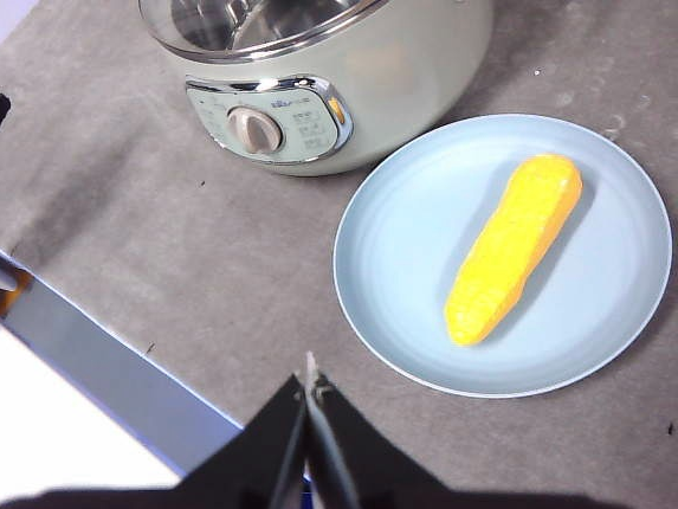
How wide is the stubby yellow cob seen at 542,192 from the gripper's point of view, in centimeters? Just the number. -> 3.6
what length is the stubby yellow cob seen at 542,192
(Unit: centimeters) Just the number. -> 13.0
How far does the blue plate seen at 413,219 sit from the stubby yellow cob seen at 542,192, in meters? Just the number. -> 0.091
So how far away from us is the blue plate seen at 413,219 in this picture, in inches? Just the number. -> 15.1
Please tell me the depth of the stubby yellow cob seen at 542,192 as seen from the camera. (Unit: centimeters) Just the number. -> 32.0
